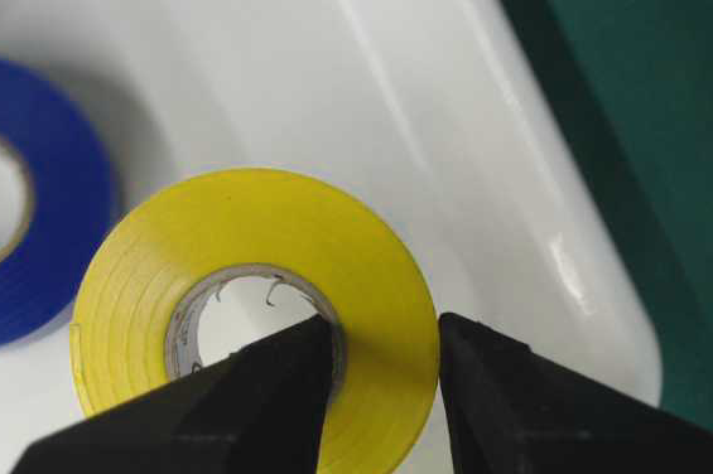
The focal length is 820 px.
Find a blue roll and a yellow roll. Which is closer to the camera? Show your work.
Blue roll: pixel (32, 119), depth ≈ 20.7 cm
Yellow roll: pixel (217, 227), depth ≈ 14.7 cm
Depths: 14.7 < 20.7
Closer to the camera: yellow roll
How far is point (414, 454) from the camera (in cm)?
23.5
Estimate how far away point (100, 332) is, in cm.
14.8
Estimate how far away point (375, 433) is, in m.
0.15
